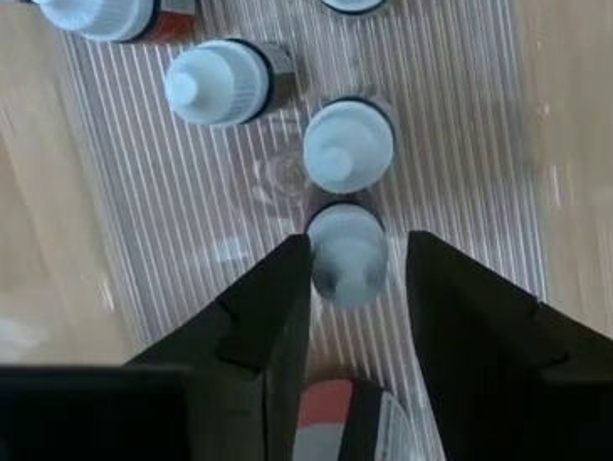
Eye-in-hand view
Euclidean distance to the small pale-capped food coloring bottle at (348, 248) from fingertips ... 0.011 metres.
